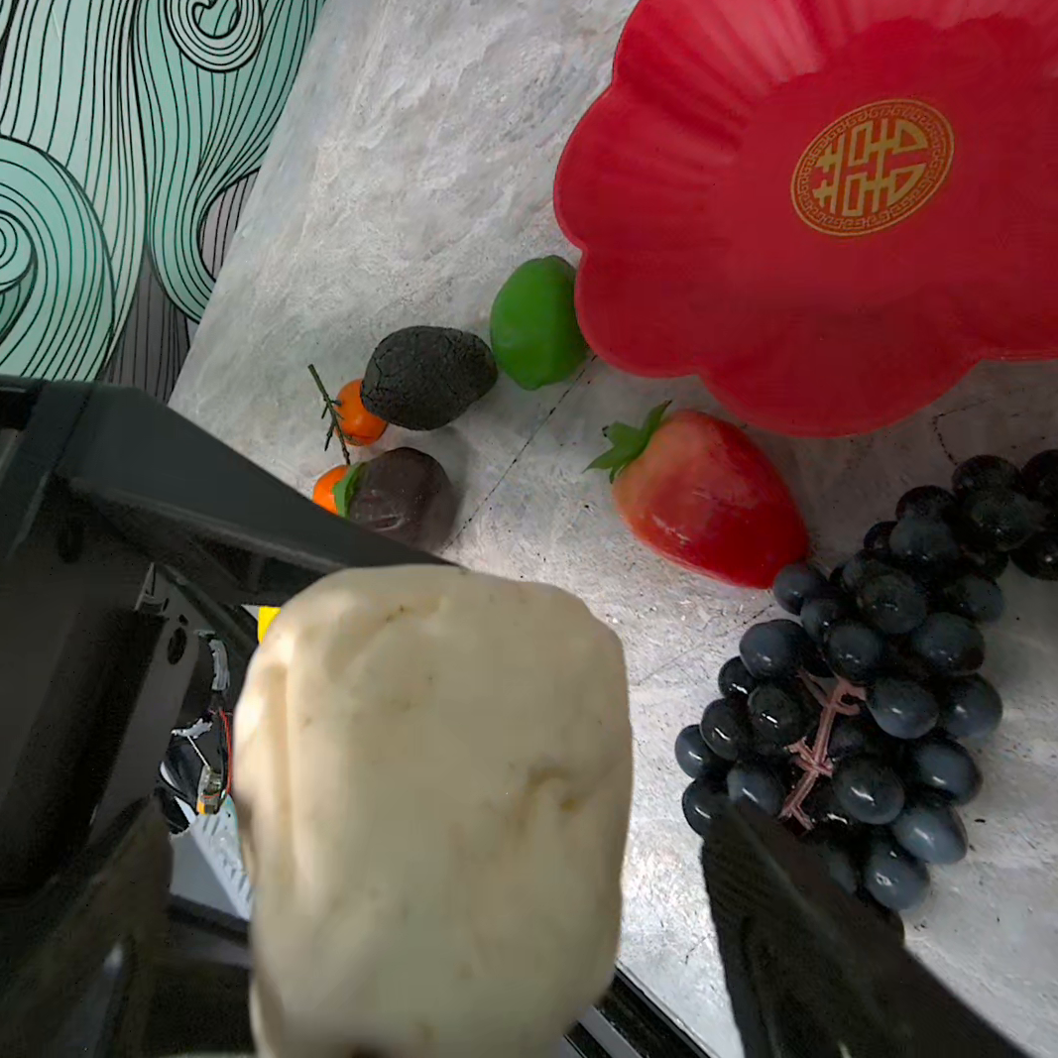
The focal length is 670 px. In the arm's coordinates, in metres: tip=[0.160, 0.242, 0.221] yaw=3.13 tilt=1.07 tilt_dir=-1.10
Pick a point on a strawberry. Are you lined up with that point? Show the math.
Strawberry: at (708, 496)
Where the gripper would land if it went straight down: (427, 836)
Gap right in the picture ≈ -0.002 m
Gap up in the picture ≈ 0.098 m
Picture right, in the arm's axes = (cos(yaw), sin(yaw)) = (cos(3.13), sin(3.13)) = (-1.000, 0.012)
Picture up, in the arm's axes = (-sin(yaw), cos(yaw)) = (-0.012, -1.000)
Move = gap right · picture right + gap up · picture up = -0.002 · (-1.000, 0.012) + 0.098 · (-0.012, -1.000) = (0.001, -0.098) m
Goal = tip + move = (0.160, 0.242) + (0.001, -0.098) = (0.161, 0.144) m
Length of the move = √(0.001² + (-0.098)²) = 0.098 m
Lined up (within 0.02 m)? 0.098 ≥ 0.02, so no
